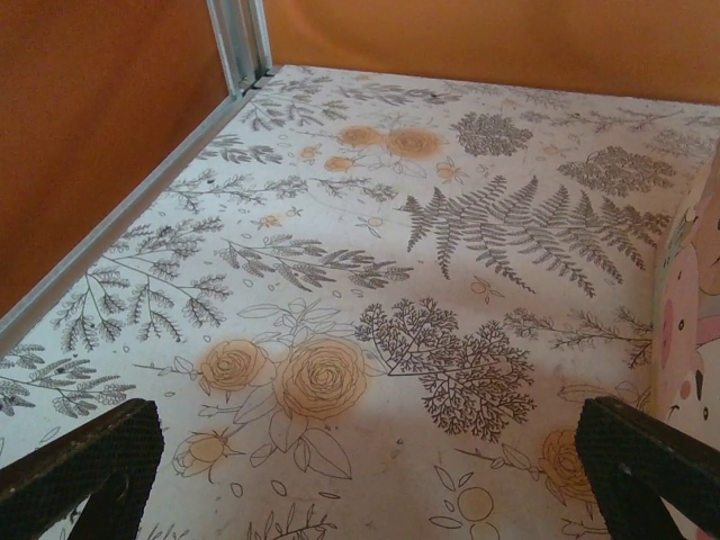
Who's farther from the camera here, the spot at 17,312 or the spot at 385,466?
the spot at 17,312
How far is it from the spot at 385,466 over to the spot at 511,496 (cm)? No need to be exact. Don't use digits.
five centimetres
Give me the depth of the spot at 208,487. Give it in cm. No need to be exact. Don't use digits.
sixteen centimetres
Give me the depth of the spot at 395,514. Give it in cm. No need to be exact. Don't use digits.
fifteen centimetres
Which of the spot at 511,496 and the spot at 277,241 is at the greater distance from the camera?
the spot at 277,241
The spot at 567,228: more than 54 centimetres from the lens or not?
no
